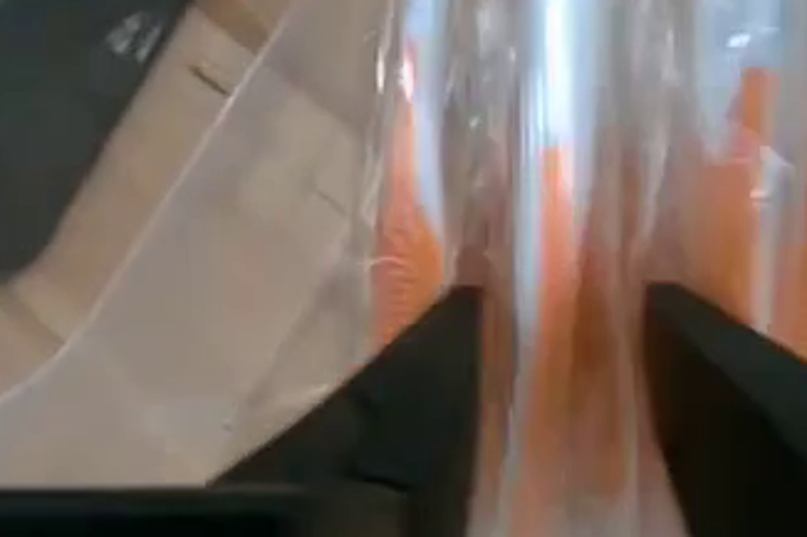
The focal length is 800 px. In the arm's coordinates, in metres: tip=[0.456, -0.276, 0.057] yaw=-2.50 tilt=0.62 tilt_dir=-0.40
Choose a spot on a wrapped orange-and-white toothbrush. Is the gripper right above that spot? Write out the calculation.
Wrapped orange-and-white toothbrush: pixel (555, 226)
Where the gripper would land: (575, 312)
Error right in the image ~ -0.001 m
Error up in the image ~ 0.011 m
Image right, in the arm's axes = (cos(yaw), sin(yaw)) = (cos(-2.50), sin(-2.50)) = (-0.801, -0.598)
Image up, in the arm's axes = (-sin(yaw), cos(yaw)) = (0.598, -0.801)
Move = error right * image right + error up * image up = -0.001 * (-0.801, -0.598) + 0.011 * (0.598, -0.801) = (0.007, -0.008) m
Goal = tip + move = (0.456, -0.276) + (0.007, -0.008) = (0.463, -0.284) m
Distance to move = sqrt(0.007**2 + (-0.008)**2) = 0.011 m
Lined up (within 0.02 m)? 0.011 < 0.02, so yes
